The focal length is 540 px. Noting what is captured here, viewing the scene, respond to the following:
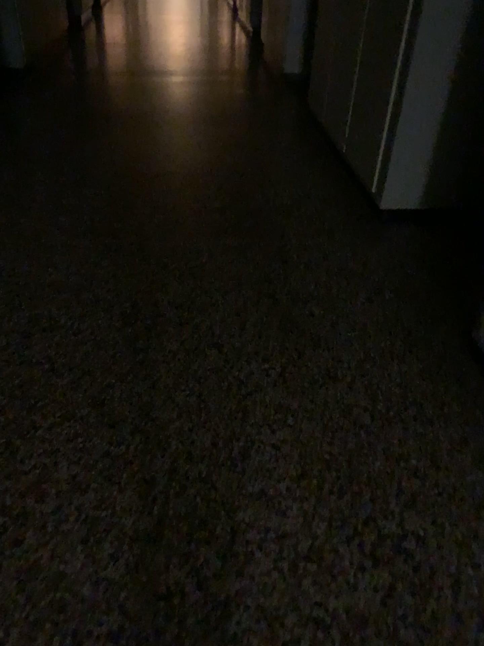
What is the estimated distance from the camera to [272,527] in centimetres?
146

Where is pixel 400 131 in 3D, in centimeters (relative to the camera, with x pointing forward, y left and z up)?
(271, -81, 93)

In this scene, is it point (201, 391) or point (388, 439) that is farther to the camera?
point (201, 391)

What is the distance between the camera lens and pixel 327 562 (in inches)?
54.5

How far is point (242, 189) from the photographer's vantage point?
336 centimetres

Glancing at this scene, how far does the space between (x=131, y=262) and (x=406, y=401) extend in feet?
4.65

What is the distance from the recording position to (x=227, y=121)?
179 inches

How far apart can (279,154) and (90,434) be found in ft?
9.26

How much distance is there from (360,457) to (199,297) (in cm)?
102

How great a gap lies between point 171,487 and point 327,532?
0.46 m

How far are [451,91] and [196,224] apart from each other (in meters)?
1.43

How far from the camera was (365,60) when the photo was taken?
300 cm

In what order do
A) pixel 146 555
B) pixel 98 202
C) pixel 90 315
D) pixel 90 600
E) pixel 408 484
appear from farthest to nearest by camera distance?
pixel 98 202 → pixel 90 315 → pixel 408 484 → pixel 146 555 → pixel 90 600

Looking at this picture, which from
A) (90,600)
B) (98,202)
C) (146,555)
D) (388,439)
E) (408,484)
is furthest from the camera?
(98,202)

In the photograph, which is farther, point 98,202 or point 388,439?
point 98,202

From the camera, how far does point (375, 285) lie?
98.3 inches

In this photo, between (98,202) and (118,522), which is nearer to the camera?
(118,522)

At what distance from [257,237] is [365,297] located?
2.36 ft

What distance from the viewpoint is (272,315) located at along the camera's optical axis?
88.8 inches

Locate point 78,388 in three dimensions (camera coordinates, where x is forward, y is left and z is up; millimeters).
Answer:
(1857, 565, -251)

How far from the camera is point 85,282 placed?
7.88ft

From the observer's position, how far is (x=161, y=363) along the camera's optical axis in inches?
78.3

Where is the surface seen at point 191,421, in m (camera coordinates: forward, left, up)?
(1.76, 0.16, -0.35)
